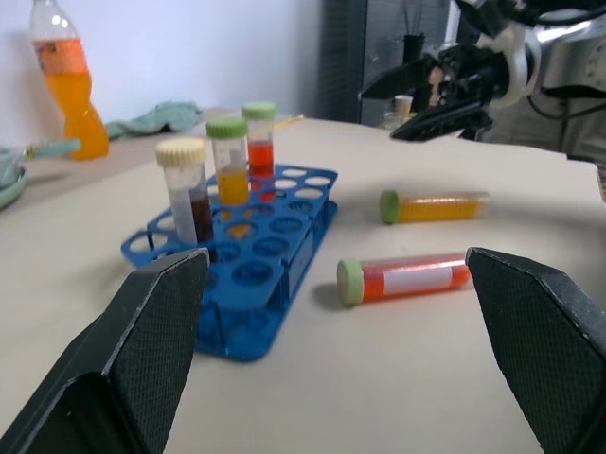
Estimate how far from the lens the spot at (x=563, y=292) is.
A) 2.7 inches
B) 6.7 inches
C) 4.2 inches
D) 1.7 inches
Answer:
A)
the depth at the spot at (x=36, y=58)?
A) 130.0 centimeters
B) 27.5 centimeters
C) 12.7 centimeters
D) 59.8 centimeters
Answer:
D)
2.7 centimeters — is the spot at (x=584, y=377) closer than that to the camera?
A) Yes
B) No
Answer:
B)
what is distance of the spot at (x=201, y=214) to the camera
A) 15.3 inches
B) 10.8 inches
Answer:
B)
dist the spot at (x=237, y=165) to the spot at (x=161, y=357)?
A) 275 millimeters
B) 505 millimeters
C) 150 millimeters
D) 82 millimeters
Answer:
A)
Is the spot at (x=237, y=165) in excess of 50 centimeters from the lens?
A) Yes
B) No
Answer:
B)
